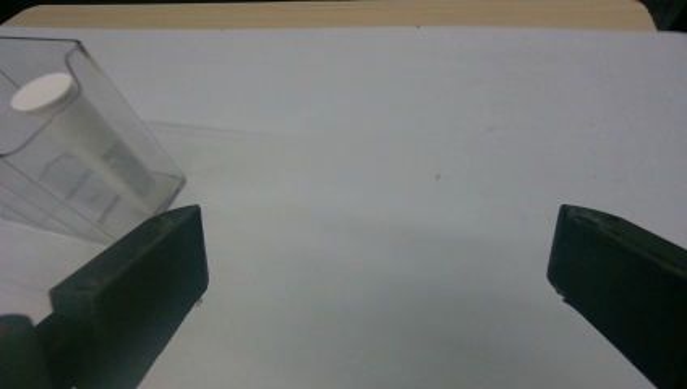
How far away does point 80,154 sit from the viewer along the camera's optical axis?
6.64 inches

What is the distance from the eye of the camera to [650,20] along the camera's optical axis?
0.971 ft

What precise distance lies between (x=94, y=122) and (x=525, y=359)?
0.227m

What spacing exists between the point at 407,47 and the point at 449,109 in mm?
81

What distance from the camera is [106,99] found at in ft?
0.572

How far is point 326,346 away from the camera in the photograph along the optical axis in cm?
16.3

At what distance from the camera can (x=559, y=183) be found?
0.646 feet

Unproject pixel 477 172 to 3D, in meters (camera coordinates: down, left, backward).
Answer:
(-0.013, -0.080, -0.209)

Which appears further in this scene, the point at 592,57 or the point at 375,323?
the point at 592,57

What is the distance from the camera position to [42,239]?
0.745 feet

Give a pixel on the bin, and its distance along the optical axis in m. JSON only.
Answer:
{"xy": [49, 187], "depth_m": 0.159}

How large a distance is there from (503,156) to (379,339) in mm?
131

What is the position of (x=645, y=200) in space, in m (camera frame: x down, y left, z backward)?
(0.003, -0.159, -0.184)

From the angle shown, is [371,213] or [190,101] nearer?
[371,213]

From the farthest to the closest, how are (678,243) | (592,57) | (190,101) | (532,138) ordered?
(190,101), (592,57), (532,138), (678,243)

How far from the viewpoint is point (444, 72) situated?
0.876 ft

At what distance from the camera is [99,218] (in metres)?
0.187

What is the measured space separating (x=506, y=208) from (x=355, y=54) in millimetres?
181
